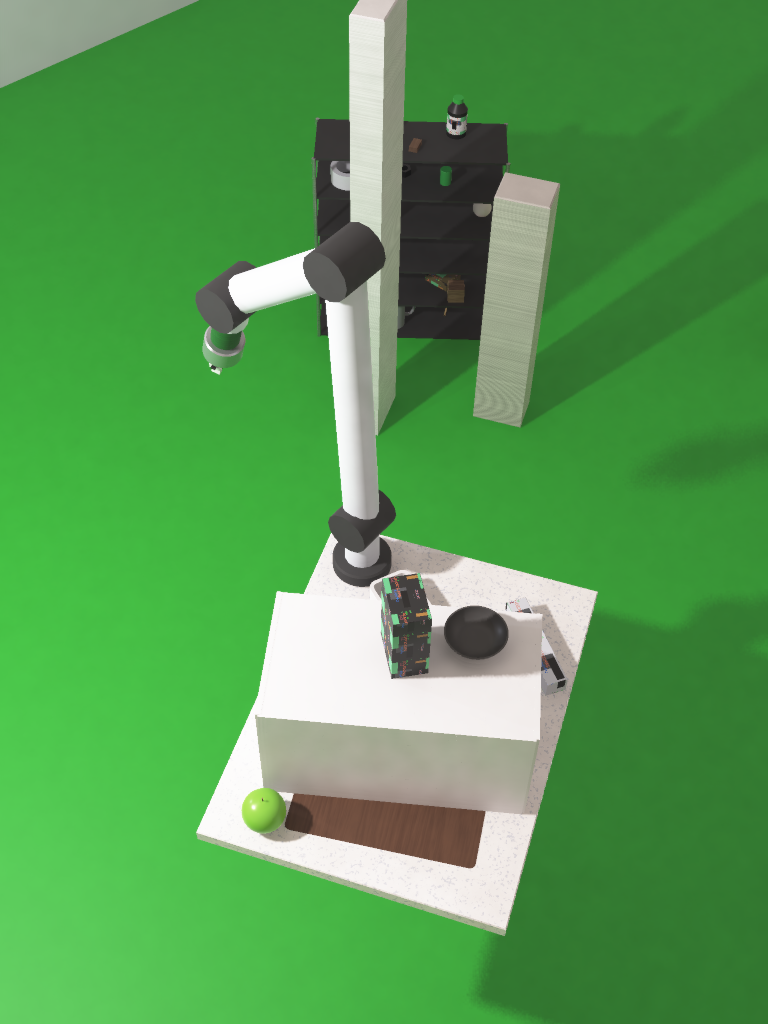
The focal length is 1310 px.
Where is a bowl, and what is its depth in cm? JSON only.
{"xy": [476, 632], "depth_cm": 231.7}
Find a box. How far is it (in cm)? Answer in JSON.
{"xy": [405, 625], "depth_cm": 213.9}
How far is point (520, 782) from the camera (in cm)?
229.6
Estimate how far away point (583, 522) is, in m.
3.78
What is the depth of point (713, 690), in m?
3.42
